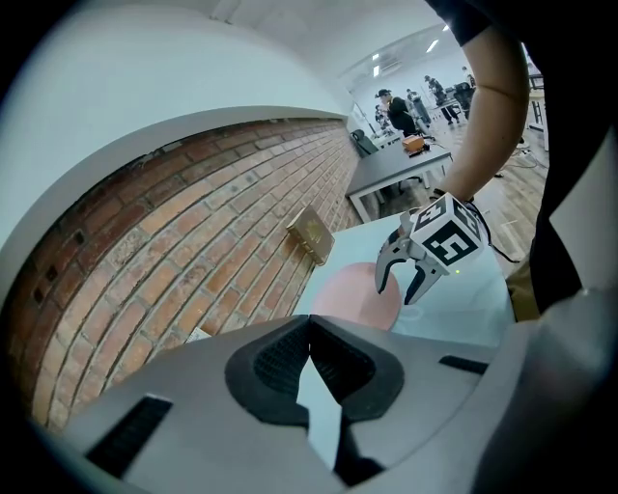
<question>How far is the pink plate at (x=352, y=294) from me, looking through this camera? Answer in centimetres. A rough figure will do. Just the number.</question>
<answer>40</answer>
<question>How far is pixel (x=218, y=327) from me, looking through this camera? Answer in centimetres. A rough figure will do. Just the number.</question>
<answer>33</answer>
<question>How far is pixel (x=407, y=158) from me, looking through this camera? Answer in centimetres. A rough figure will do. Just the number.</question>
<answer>94</answer>
